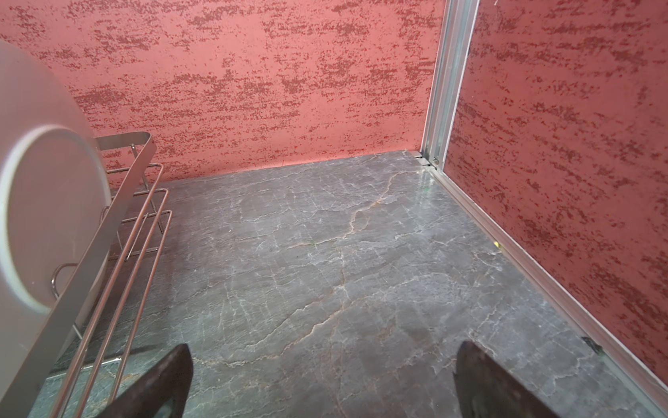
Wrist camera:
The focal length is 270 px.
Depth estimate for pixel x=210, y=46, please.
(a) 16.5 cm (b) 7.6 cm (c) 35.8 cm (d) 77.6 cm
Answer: (c) 35.8 cm
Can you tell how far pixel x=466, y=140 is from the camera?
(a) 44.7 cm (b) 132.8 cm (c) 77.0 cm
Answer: (a) 44.7 cm
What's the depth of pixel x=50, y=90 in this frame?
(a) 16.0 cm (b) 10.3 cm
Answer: (a) 16.0 cm
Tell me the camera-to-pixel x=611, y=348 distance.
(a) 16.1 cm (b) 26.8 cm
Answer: (b) 26.8 cm
